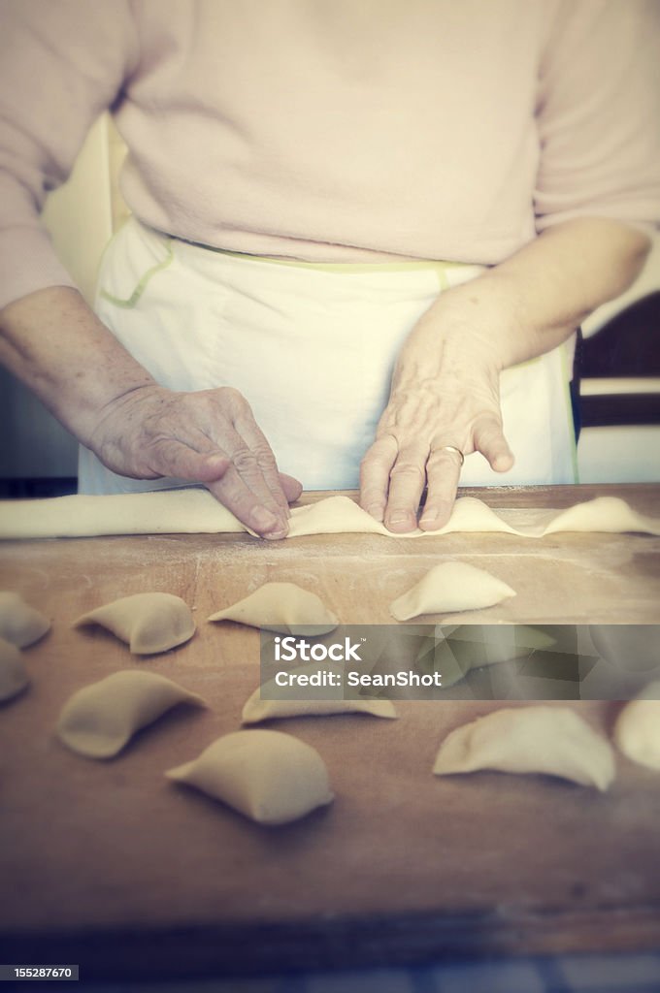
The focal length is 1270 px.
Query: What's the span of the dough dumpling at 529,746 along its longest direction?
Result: The longest side of the dough dumpling at 529,746 is approximately 83 millimetres.
